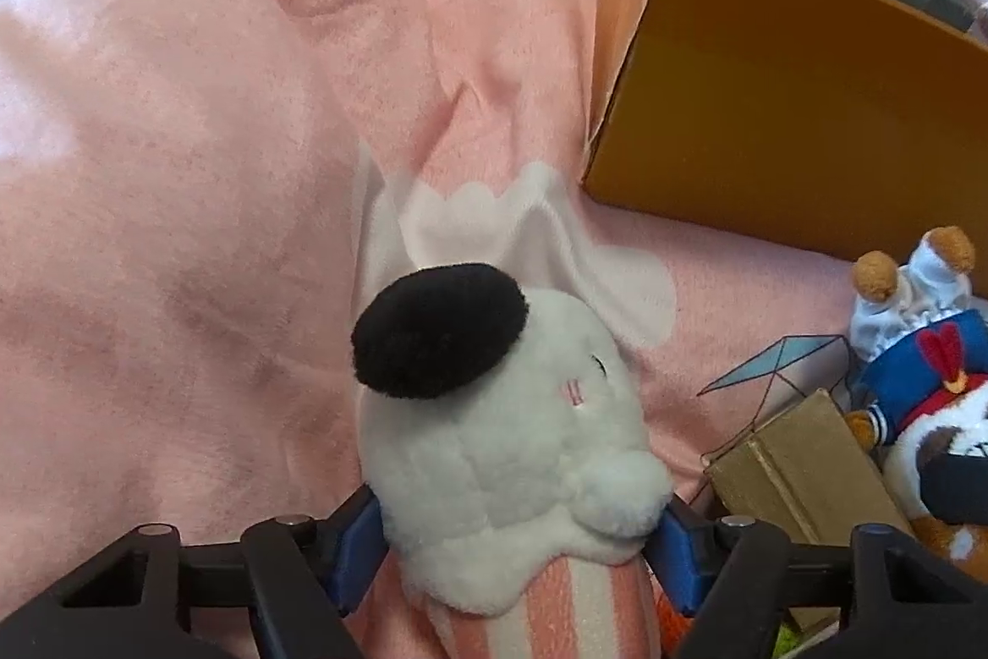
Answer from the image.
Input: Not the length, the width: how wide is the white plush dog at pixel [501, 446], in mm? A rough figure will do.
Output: 64 mm
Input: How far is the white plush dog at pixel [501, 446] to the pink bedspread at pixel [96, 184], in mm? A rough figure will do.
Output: 105 mm
